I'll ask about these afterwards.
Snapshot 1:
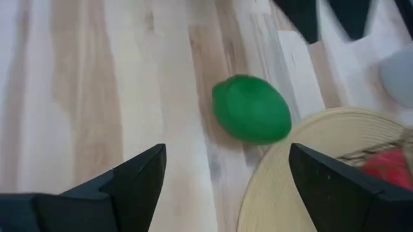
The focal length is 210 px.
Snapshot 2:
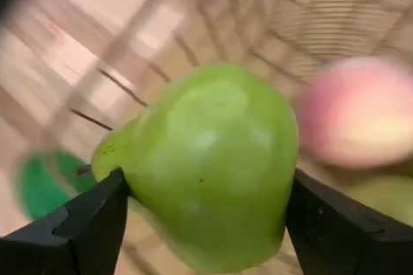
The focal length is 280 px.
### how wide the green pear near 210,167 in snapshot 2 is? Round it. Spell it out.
Two inches.

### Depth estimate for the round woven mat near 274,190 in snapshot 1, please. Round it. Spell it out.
Nine inches.

